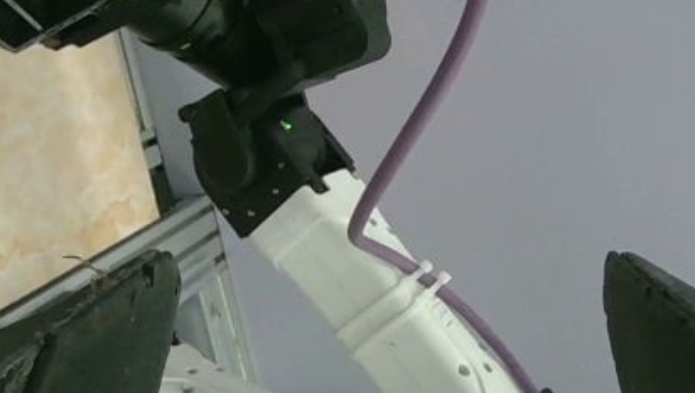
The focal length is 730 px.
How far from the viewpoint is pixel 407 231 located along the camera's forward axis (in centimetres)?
74.6

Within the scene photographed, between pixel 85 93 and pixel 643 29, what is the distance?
49.9 cm

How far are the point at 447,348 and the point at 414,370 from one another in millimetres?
22

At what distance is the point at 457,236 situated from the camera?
728 mm

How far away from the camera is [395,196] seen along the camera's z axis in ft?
2.423

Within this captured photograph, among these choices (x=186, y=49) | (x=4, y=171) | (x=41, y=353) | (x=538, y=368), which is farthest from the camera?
(x=538, y=368)

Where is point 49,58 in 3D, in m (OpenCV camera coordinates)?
(-0.258, -0.121, 0.639)

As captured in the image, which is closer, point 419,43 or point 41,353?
point 41,353

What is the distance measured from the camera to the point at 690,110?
60.1cm

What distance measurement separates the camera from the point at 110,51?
2.317 ft

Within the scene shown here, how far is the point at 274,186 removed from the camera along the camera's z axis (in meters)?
0.404

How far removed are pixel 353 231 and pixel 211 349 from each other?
1.606 ft

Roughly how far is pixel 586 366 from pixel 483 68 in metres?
0.314

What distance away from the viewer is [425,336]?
39.2cm

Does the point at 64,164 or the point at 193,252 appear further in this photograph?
the point at 193,252

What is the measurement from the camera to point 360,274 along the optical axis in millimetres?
400

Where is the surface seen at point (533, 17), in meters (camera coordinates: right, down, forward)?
(0.164, -0.158, 0.627)

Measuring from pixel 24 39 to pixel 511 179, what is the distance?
0.460 m

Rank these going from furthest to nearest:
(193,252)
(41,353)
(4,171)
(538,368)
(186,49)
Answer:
(193,252), (538,368), (4,171), (186,49), (41,353)

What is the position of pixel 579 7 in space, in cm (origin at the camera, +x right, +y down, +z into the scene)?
(19.9, -16.2, 60.8)

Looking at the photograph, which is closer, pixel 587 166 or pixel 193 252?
pixel 587 166

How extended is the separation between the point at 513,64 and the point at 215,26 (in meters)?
0.344

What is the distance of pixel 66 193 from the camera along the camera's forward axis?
0.655 m
